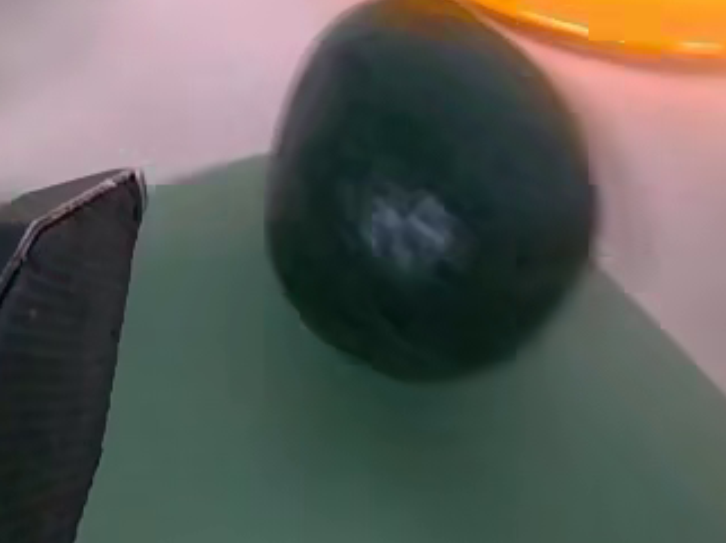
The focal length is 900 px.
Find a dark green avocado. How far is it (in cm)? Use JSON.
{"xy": [427, 185], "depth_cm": 13.8}
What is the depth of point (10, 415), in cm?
6.6
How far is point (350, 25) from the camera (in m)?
0.168
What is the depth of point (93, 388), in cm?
8.3
